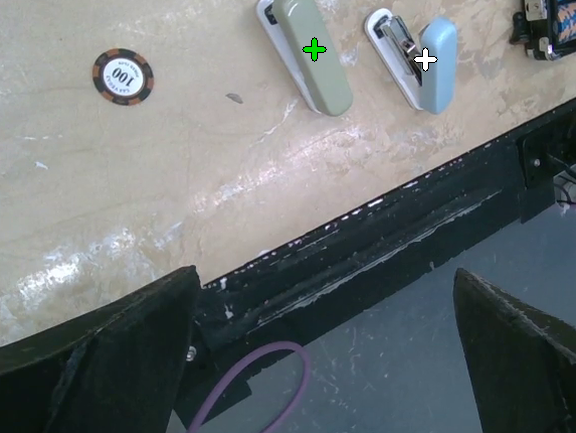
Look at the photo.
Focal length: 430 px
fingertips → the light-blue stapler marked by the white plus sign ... 0.26 meters.
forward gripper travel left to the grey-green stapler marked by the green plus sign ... 0.22 meters.
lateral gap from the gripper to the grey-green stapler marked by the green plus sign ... 0.02 meters to the left.
